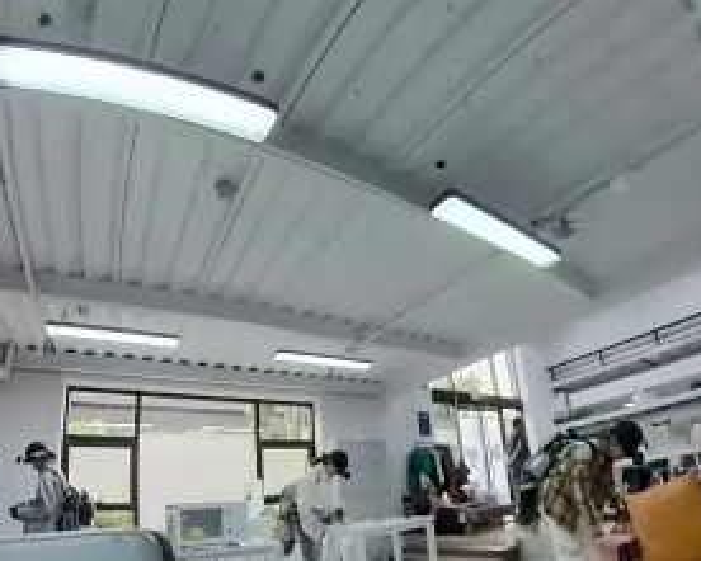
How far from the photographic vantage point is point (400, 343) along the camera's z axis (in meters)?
4.56

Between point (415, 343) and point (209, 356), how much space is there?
2670 mm

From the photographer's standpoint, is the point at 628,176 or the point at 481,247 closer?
the point at 628,176

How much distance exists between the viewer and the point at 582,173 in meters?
2.51

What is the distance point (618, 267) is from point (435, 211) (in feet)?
8.34

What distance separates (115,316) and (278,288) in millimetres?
1746

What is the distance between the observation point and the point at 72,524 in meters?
2.37

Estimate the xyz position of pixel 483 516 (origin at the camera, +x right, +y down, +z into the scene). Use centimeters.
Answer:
(180.0, 307.2, 425.2)

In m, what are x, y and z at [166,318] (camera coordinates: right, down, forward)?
(-1.932, 0.324, 3.893)

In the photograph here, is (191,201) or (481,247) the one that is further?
(481,247)

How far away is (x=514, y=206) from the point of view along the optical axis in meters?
2.82

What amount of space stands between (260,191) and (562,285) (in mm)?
3024

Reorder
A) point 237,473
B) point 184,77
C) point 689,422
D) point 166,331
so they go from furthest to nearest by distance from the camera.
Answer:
point 237,473 → point 166,331 → point 689,422 → point 184,77

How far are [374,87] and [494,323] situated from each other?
332.7 cm

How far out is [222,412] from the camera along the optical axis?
5.20 metres

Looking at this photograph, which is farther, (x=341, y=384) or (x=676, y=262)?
(x=341, y=384)

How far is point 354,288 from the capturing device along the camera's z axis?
12.191 ft

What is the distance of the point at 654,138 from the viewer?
217.4 cm

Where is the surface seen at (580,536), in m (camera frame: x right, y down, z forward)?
(1.442, 1.501, 1.760)

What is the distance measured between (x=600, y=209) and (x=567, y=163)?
666 millimetres

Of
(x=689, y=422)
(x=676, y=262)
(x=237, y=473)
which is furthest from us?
(x=237, y=473)

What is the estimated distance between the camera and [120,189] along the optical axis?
2420mm

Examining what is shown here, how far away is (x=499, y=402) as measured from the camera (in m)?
5.31
